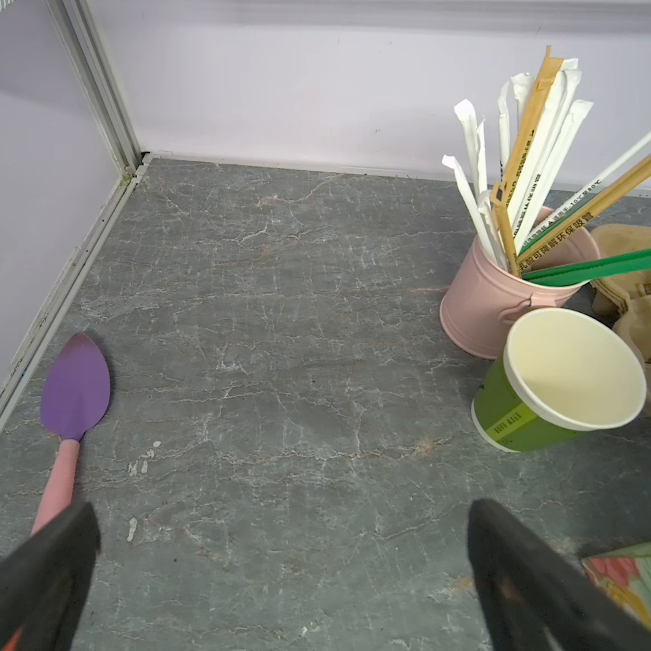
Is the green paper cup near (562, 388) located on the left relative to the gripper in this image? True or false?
false
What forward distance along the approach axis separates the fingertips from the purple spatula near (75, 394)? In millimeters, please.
255 millimeters
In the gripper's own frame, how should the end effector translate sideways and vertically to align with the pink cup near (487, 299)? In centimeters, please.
19.7 centimeters right, then 5.4 centimeters down
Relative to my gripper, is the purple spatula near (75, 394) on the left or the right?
left
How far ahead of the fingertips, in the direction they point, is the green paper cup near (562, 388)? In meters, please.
0.194 meters
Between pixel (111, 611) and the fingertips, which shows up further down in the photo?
pixel (111, 611)
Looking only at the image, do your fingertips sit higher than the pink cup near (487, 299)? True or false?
false
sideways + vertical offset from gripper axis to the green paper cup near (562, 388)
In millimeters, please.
249 millimeters right, then 109 millimeters down
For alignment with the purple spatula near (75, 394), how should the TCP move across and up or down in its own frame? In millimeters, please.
202 millimeters left, then 159 millimeters down
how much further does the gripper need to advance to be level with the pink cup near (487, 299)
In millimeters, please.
244 millimeters
